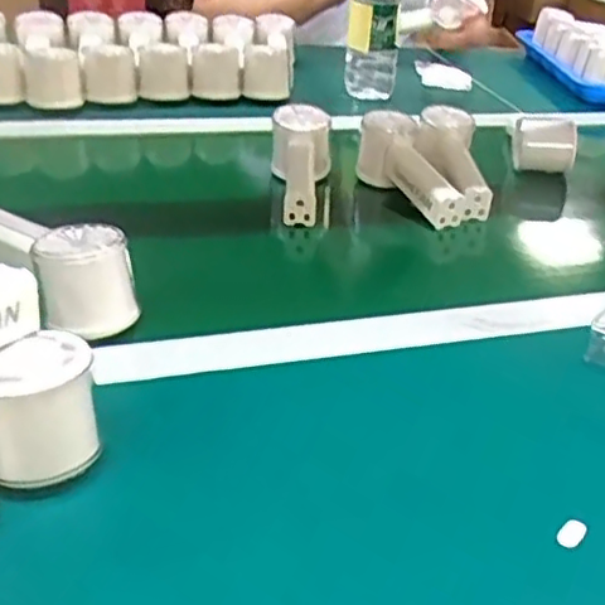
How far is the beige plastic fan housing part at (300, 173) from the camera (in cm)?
73.5
